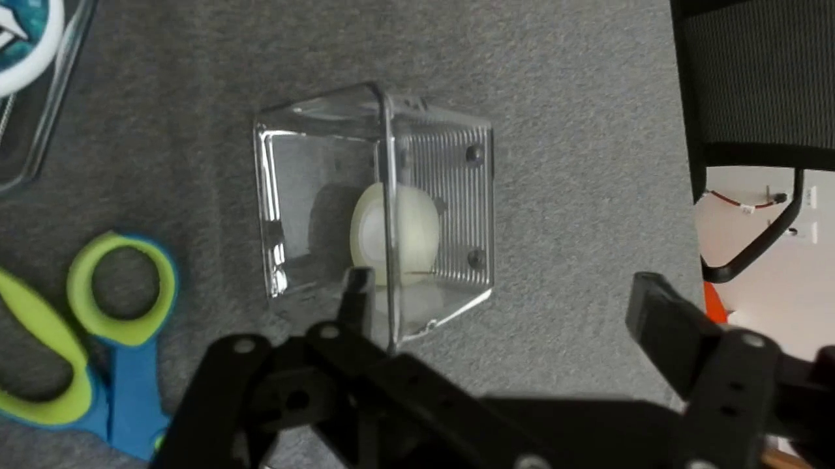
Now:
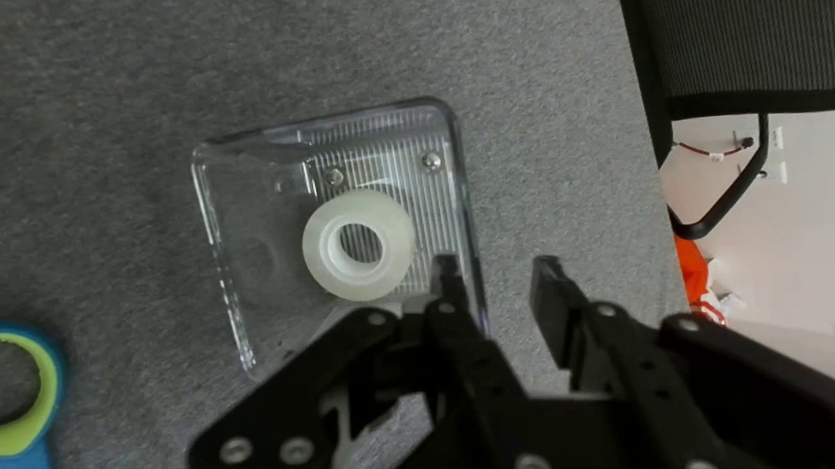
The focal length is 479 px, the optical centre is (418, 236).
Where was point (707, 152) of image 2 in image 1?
[738, 203]
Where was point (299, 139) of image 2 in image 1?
[383, 120]
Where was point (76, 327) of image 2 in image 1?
[190, 250]
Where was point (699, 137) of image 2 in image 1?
[732, 187]
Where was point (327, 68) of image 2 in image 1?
[415, 63]
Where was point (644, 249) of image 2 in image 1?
[672, 275]
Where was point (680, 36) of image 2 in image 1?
[723, 84]
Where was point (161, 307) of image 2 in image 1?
[256, 245]
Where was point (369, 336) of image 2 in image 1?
on the gripper
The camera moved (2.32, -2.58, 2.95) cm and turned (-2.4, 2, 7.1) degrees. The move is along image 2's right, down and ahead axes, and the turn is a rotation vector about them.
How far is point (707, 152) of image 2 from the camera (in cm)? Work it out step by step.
Same point in image 1: (738, 203)
Lens distortion: small
With the camera's turn undone = (738, 203) rotated by (2.4, -2, -7.1) degrees = (708, 146)
Disparity in y = 146 - 152 = -6 px, too small to triangulate
Depth by eye ≈ 153.1 cm
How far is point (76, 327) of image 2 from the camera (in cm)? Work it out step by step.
Same point in image 1: (190, 250)
Lens distortion: small
With the camera's turn undone = (190, 250) rotated by (2.4, -2, -7.1) degrees = (172, 260)
Disparity in x = 172 - 76 = 96 px
Pixels from centre = 172 - 418 = -246 px
Depth = (focal length * move right - pixels from centre * move ahead) / disparity = (479 * 2.32 - (-246) * 2.95) / 96 = (1111.28 - (-725.7)) / 96 = 1836.98 / 96 = 19.1 cm
